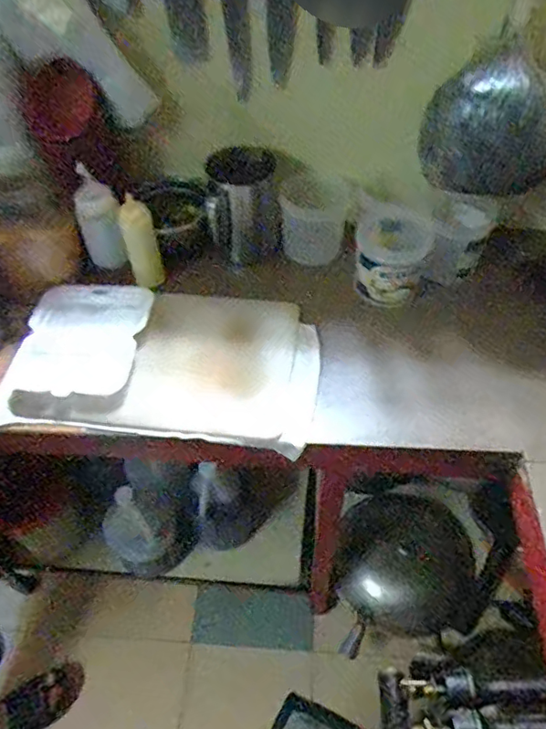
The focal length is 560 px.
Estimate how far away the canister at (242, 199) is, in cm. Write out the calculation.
Edges: (237, 146), (244, 266)
Physical size ≈ 20.8 cm
Apparent size = √((244 − 237)² + (266 − 146)²) = 120 px
Distance from the camera = focal length × physical size / apparent size = 560 × 20.8 / 120 = 97.1 cm
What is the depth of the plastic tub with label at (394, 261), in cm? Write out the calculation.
Edges: (391, 204), (391, 307)
Physical size ≈ 16.5 cm
Apparent size = 307 − 204 = 103 px
Distance from the camera = focal length × physical size / apparent size = 560 × 16.5 / 103 = 89.7 cm
